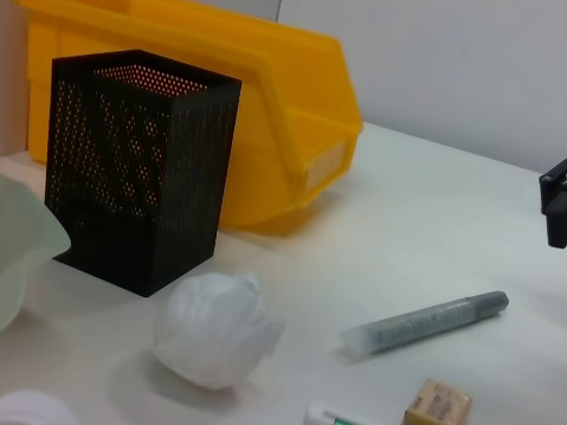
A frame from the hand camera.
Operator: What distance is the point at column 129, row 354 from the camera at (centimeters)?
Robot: 33.0
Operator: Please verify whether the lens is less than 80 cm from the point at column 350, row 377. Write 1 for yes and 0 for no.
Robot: 1
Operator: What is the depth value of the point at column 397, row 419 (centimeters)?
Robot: 32.3
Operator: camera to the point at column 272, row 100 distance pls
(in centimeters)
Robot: 43.0
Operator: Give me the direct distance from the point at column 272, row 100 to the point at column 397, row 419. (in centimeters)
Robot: 20.1
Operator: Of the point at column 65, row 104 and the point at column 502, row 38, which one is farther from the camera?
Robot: point at column 502, row 38
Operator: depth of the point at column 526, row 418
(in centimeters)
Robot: 34.4
